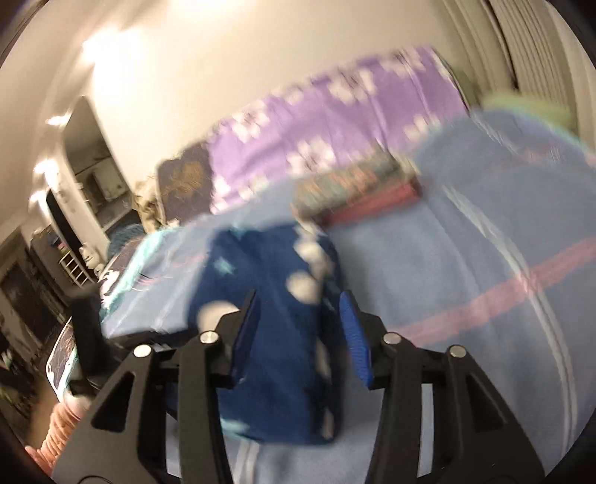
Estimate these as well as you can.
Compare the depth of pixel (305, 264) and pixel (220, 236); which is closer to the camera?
Pixel (305, 264)
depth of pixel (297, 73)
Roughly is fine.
105 cm
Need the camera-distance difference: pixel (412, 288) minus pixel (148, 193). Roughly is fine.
-115 cm
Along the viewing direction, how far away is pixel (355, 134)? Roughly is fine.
98 cm
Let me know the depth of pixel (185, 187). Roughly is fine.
134 cm
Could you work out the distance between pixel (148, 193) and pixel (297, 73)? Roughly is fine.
129 cm
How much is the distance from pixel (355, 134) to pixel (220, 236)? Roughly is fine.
90 cm
